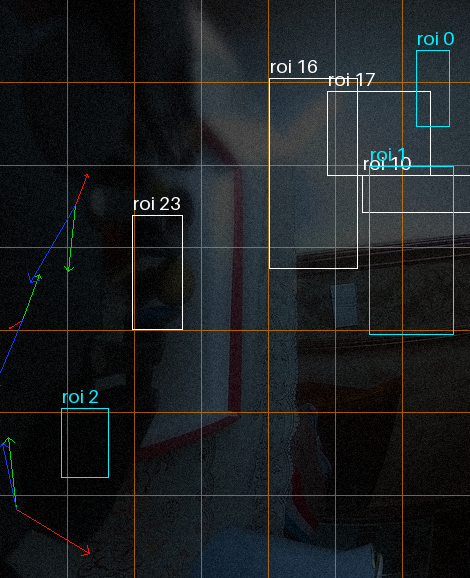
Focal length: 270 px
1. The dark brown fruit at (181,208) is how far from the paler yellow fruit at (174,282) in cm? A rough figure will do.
12cm.
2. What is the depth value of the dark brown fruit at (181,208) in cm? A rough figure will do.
24cm.
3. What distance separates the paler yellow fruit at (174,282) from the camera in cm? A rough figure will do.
14cm.
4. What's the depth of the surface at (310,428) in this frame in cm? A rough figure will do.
97cm.
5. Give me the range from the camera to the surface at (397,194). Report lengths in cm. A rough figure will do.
75cm.
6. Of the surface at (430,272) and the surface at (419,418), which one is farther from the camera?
The surface at (419,418).
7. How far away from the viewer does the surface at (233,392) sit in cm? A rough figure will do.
28cm.
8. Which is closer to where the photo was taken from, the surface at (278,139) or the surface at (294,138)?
The surface at (278,139).
